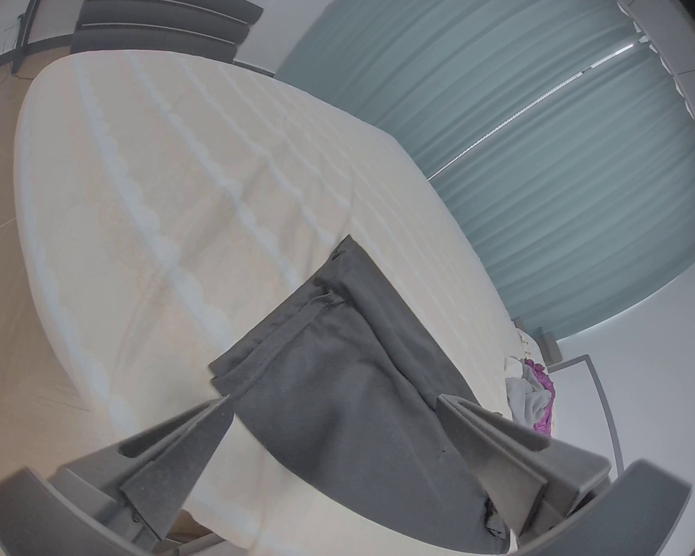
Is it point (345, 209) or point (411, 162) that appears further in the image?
point (411, 162)

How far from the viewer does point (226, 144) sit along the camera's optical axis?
0.654 feet

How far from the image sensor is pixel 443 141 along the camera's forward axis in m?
1.351

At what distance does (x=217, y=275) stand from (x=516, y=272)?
1.912 m

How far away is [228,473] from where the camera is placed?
0.084 meters

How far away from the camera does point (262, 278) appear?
0.162m

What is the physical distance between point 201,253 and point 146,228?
42 mm

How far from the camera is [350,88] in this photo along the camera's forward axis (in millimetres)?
1454

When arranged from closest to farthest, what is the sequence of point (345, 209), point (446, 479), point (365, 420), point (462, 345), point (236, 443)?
point (236, 443) < point (365, 420) < point (446, 479) < point (345, 209) < point (462, 345)

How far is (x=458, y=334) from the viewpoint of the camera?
0.397m

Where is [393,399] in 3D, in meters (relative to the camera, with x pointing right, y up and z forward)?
(0.042, -0.108, 0.182)

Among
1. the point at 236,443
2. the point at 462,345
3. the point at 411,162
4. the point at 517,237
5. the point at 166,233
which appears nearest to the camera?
the point at 236,443

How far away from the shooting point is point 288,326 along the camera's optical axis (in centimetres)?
15.2

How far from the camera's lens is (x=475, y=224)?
1475 millimetres

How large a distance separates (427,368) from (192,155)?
13.37 inches

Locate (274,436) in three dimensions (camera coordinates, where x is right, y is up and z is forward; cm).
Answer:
(-4.1, -9.1, 10.6)

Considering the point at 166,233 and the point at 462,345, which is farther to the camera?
the point at 462,345

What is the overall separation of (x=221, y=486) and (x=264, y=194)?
0.764ft

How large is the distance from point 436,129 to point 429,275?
56.99 inches

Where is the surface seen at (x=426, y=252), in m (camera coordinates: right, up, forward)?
(0.177, 0.058, 0.485)

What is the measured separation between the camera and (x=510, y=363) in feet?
1.939

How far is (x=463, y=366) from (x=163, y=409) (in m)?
0.415

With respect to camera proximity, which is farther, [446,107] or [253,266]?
[446,107]
